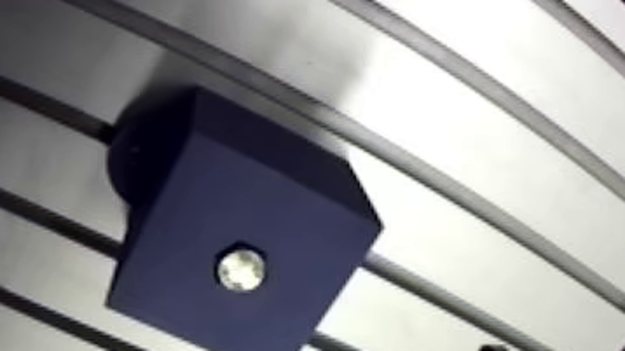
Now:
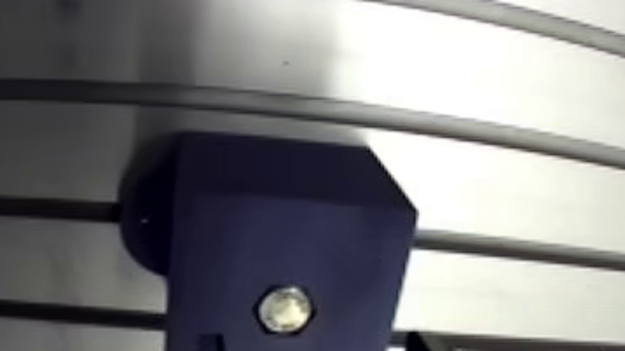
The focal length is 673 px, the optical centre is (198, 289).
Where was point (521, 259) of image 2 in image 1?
[435, 305]
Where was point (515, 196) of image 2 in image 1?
[452, 250]
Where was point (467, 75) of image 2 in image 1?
[453, 135]
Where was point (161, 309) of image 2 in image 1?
[117, 237]
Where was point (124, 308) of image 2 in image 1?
[80, 222]
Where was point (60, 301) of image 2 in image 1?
[22, 194]
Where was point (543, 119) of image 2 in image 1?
[500, 196]
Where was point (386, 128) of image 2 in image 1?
[367, 151]
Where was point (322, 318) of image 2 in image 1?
[268, 290]
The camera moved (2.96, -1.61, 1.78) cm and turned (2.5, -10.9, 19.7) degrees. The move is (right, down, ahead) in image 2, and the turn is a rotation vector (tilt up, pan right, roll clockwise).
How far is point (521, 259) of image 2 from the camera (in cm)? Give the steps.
In image 1: (435, 305)
Lens distortion: too large to triangulate
Depth ~ 27.8 cm
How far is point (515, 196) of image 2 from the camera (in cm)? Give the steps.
In image 1: (452, 250)
Lens distortion: too large to triangulate
Depth ~ 26.3 cm
